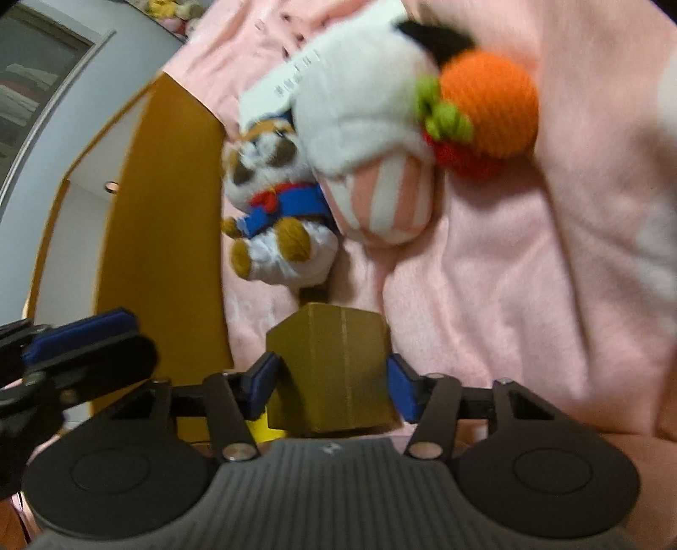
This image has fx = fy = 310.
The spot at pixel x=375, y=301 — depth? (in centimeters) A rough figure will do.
The spot at pixel x=375, y=301 sits about 18 cm away.

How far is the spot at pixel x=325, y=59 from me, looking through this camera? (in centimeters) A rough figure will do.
Close to 13 cm.

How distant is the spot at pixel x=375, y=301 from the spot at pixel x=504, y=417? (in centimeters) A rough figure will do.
approx 12 cm

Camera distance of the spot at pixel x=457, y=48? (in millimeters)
108 mm or so.

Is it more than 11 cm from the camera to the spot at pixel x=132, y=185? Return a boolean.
True

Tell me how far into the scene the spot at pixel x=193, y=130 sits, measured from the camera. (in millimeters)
Around 248 mm.

